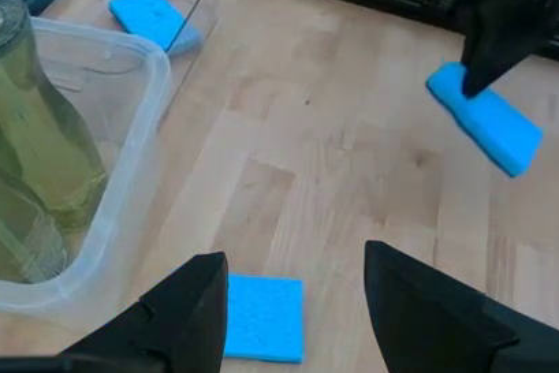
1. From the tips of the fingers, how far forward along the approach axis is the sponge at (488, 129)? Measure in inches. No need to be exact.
10
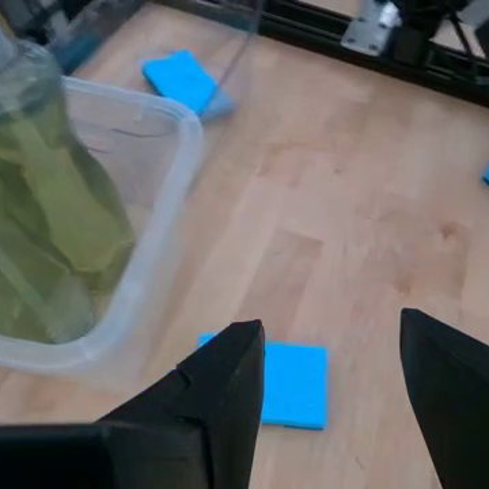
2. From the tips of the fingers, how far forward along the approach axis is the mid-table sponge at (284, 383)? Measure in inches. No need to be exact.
7
